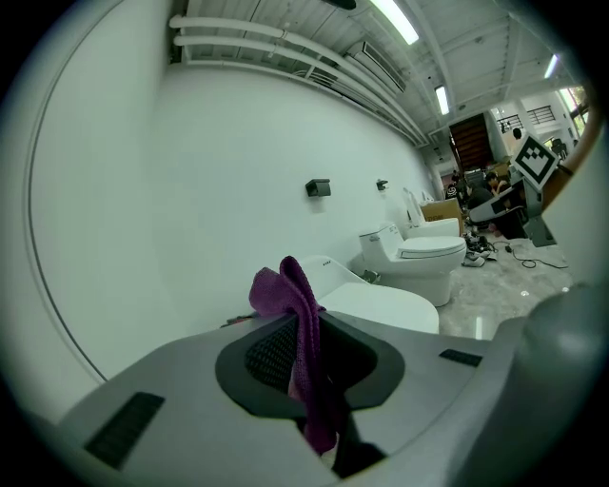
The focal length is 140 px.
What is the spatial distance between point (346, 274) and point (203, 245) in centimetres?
80.2

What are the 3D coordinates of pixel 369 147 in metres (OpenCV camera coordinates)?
(0.947, -1.364, 1.767)

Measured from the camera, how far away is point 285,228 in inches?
38.95

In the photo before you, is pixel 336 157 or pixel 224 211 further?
pixel 336 157

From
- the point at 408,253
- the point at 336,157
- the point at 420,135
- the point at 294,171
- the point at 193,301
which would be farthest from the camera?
the point at 420,135

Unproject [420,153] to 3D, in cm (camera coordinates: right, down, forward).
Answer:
(425.3, -324.7, 394.4)

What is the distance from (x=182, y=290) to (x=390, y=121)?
14.307 ft

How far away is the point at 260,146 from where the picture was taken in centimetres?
93.3

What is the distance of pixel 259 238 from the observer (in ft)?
2.92

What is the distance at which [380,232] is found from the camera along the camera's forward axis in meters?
1.01

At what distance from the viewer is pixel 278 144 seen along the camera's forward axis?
1011mm

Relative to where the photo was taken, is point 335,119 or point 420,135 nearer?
point 335,119

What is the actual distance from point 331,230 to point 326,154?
765mm

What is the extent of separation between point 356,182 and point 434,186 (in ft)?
17.56

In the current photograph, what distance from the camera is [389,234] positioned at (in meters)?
1.10

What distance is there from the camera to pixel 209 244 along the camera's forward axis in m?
0.74

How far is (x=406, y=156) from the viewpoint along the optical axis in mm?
2774

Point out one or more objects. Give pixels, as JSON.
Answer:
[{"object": "purple cloth", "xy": [305, 319]}]
